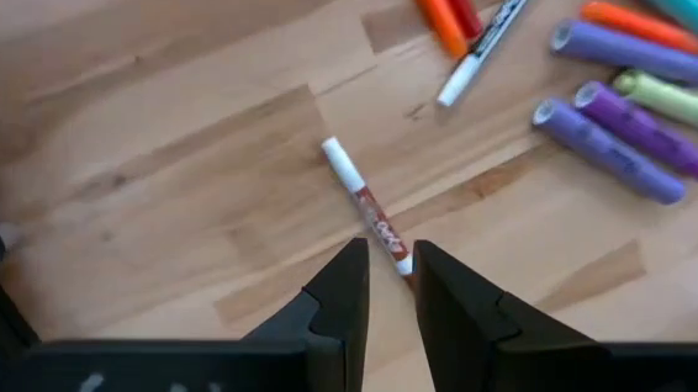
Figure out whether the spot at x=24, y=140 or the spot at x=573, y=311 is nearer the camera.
the spot at x=24, y=140
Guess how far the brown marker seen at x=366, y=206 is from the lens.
22.6 cm
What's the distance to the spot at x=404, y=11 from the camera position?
21.0 cm
